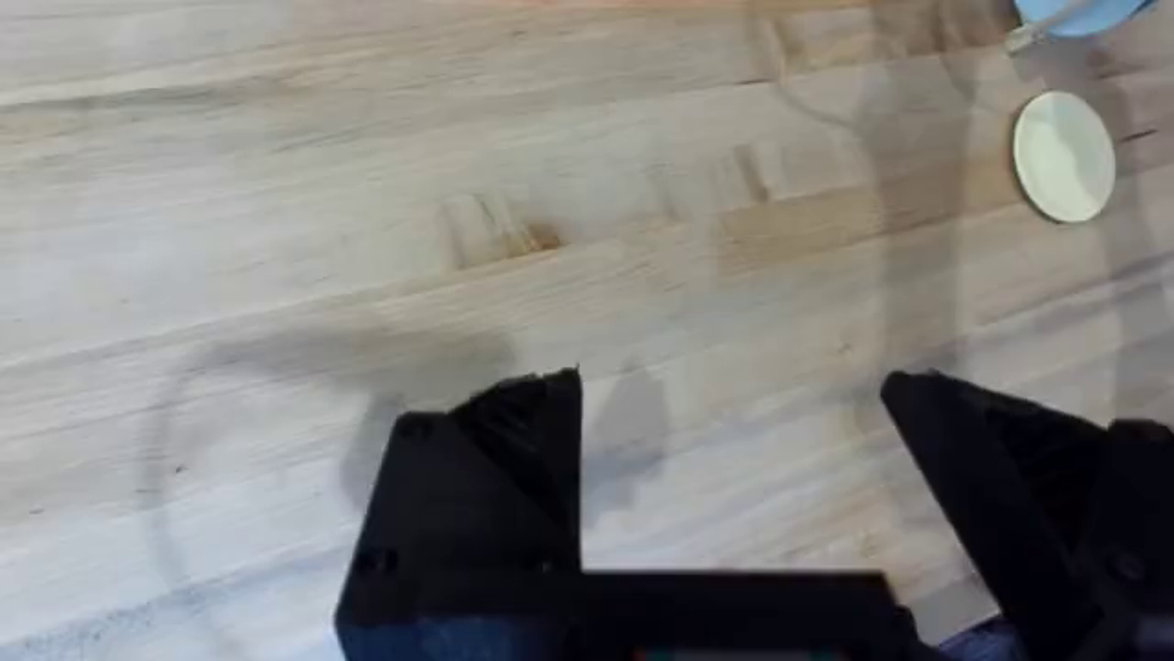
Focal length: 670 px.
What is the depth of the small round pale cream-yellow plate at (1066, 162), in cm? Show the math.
Physical size ≈ 11.4 cm
Edges: (1063, 92), (1063, 221)
Size in pixels = 221 − 92 = 129 px
Depth = focal length × physical size / size in pixels = 670 × 11.4 / 129 = 59.2 cm
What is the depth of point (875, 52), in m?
0.54
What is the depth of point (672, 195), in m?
0.47
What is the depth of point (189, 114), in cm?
38.4
